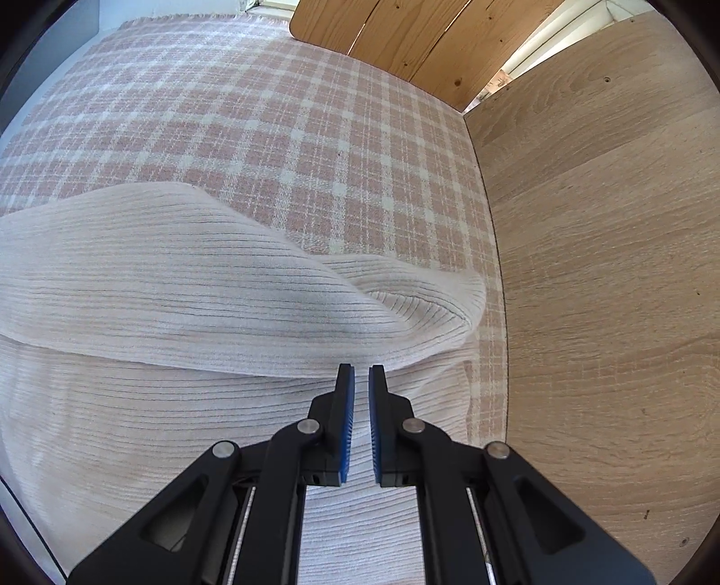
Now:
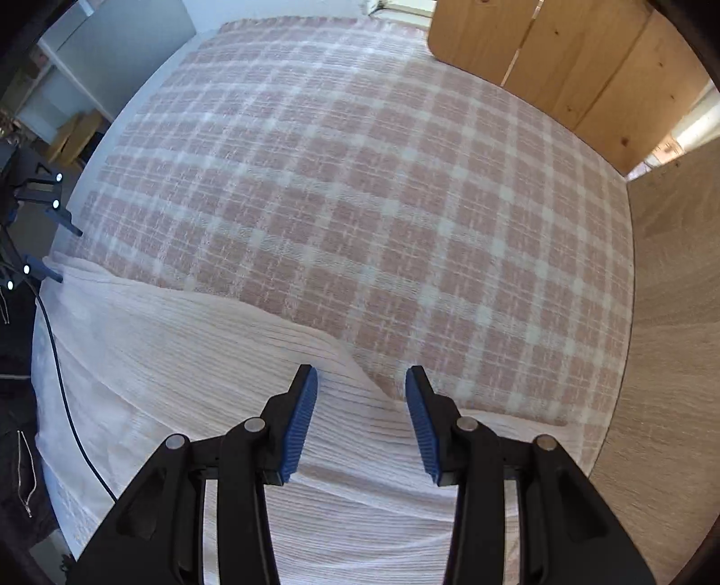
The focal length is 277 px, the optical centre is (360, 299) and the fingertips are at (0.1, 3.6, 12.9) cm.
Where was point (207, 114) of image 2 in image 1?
[106, 86]
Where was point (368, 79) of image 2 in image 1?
[238, 53]
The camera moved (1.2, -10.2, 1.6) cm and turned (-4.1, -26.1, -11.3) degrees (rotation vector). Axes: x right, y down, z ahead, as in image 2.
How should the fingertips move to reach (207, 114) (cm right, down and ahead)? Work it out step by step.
Match in image 1: (106, 86)
Lens distortion: too large to triangulate
Estimated depth ~ 16.2 cm
Right of the camera ~ -12.5 cm
Down from the camera ~ -15.1 cm
Offset = (right, down, depth) - fingertips = (-12.5, -15.1, 16.2) - (0.1, 3.6, 12.9) = (-12.6, -18.7, 3.3) cm
Between the fingers? no
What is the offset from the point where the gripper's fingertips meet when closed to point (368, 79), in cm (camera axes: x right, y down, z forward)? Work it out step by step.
Match in image 1: (238, 53)
Lens distortion: too large to triangulate
Estimated depth ~ 16.7 cm
Right of the camera ~ 0.6 cm
Down from the camera ~ -17.3 cm
Offset = (right, down, depth) - fingertips = (0.6, -17.3, 16.7) - (0.1, 3.6, 12.9) = (0.5, -20.9, 3.8) cm
Between the fingers? no
